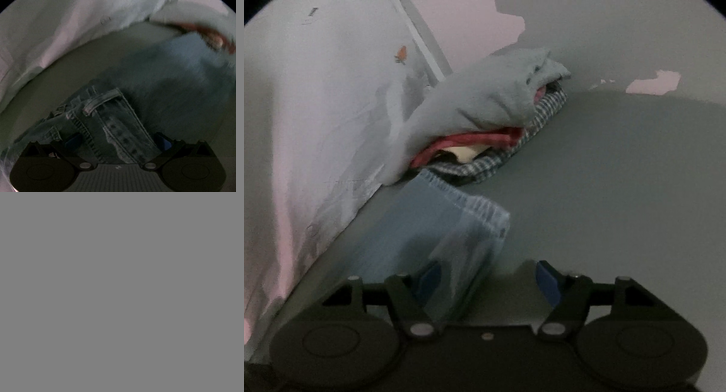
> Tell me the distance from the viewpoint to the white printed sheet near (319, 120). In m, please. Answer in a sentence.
Relative to the camera, the white printed sheet near (319, 120) sits at a depth of 0.328 metres.
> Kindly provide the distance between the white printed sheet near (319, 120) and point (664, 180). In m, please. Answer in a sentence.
As the crow flies, the white printed sheet near (319, 120) to point (664, 180) is 0.564 metres.
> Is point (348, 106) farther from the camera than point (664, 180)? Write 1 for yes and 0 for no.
1
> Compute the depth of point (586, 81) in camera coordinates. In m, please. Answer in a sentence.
From where the picture was taken, point (586, 81) is about 0.346 metres away.
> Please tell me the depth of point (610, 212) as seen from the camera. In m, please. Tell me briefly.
The camera sees point (610, 212) at a depth of 0.187 metres.
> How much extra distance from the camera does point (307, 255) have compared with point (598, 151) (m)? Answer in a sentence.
The depth gap between point (598, 151) and the farther point (307, 255) is 0.105 metres.
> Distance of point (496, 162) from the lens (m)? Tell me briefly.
The distance between the lens and point (496, 162) is 0.295 metres.
